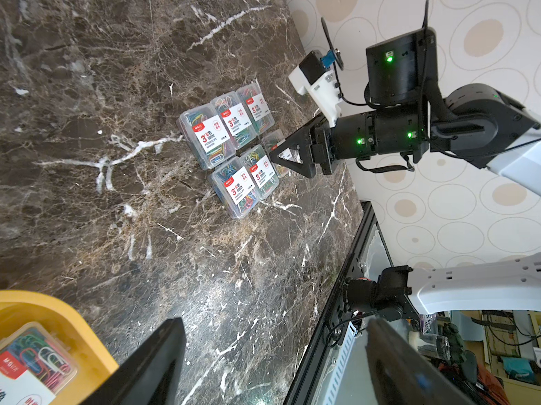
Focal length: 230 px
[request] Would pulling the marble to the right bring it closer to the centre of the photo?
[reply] Yes
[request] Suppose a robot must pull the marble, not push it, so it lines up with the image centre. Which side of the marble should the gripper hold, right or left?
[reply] Right
